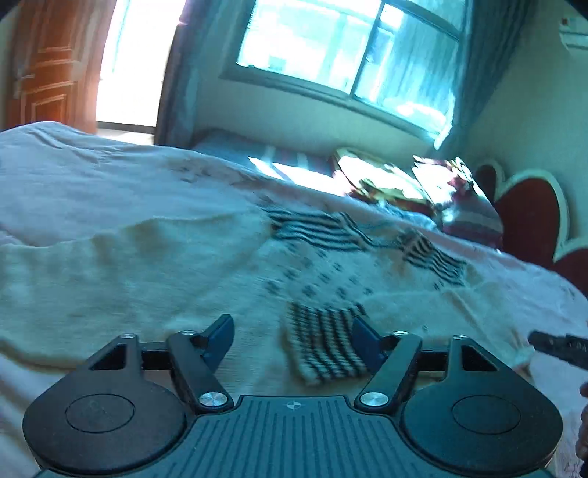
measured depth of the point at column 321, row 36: 146.1 cm.
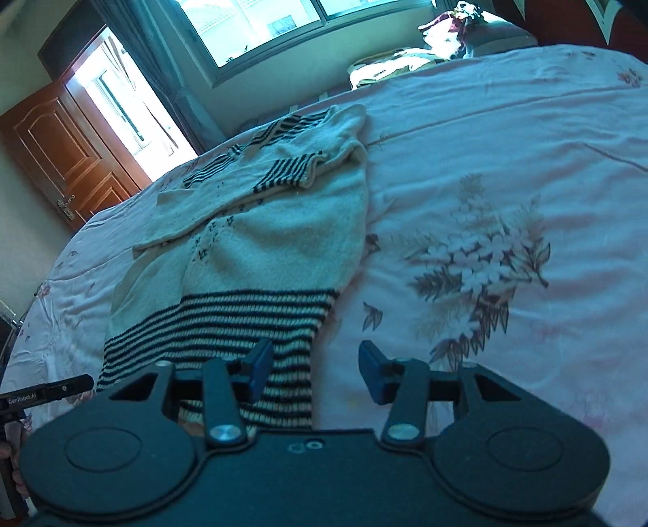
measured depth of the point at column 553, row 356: 12.8 cm.
